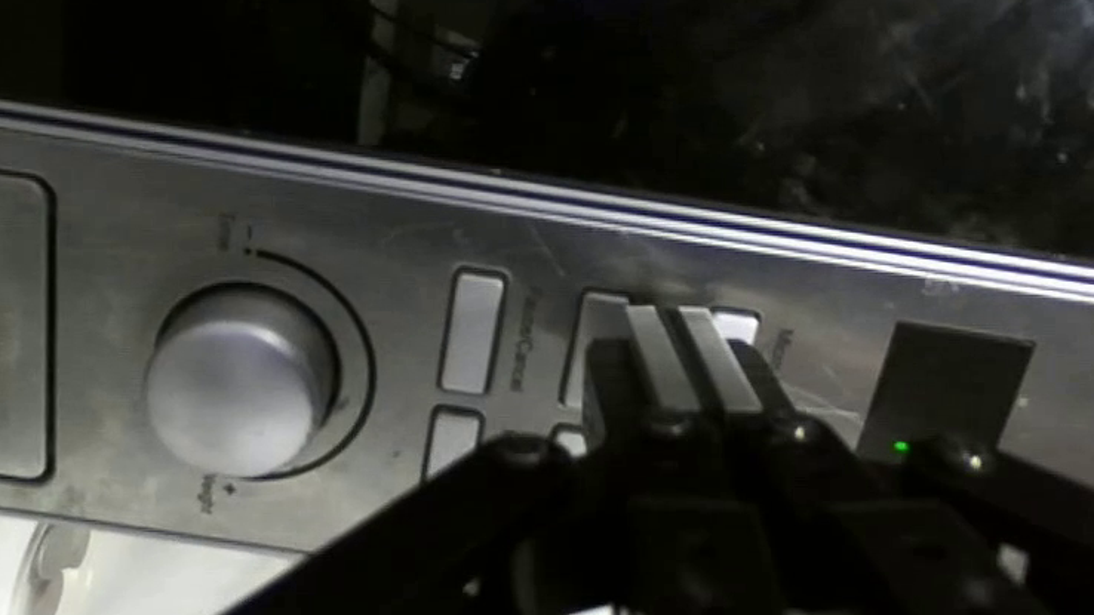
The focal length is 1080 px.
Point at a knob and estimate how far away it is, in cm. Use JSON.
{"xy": [240, 380], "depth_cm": 18.3}
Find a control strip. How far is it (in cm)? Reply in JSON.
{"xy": [381, 260], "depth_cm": 18.6}
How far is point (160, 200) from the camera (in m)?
0.186
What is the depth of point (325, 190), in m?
0.183
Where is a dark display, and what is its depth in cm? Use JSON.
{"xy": [946, 384], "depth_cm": 18.6}
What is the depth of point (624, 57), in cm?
17.2
